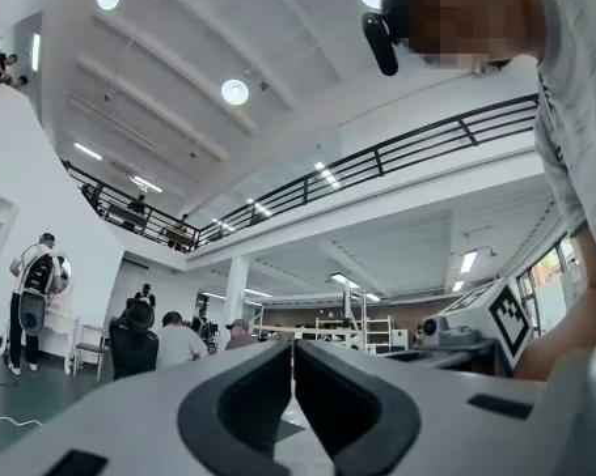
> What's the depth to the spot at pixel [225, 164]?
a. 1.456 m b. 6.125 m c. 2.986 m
b. 6.125 m
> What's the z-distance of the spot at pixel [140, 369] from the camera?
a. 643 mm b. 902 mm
b. 902 mm
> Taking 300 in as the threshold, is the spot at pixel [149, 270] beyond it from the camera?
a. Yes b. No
b. No
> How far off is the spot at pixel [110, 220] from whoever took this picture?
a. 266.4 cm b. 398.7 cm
b. 398.7 cm
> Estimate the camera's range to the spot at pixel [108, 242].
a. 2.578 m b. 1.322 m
a. 2.578 m
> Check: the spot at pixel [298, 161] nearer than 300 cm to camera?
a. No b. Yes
a. No
